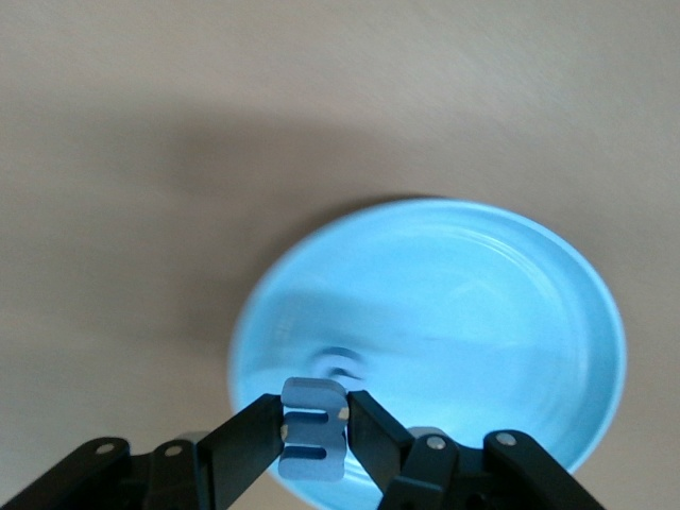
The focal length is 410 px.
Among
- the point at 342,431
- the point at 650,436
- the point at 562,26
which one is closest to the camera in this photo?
the point at 342,431

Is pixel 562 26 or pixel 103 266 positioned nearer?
pixel 562 26

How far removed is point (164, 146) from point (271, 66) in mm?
64

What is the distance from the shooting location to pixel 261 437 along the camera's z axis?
0.429 feet

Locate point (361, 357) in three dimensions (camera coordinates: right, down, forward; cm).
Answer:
(1.1, 5.5, 22.5)

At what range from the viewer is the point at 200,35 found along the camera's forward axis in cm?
18.0

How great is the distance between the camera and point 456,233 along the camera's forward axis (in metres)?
0.199

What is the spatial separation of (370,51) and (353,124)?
3.2 centimetres

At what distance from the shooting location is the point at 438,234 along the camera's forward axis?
20.0 cm

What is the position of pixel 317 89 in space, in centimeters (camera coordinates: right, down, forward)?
(-1.2, -7.6, 18.7)

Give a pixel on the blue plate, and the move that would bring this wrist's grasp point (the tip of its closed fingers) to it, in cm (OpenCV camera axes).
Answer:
(509, 309), offset (9.8, -3.2, 5.1)

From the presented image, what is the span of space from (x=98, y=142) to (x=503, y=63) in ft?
0.630

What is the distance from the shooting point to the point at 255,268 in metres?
0.215

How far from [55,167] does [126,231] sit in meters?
0.044

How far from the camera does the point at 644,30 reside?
17.6 cm

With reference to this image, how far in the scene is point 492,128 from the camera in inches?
7.51

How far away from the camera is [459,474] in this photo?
0.100m
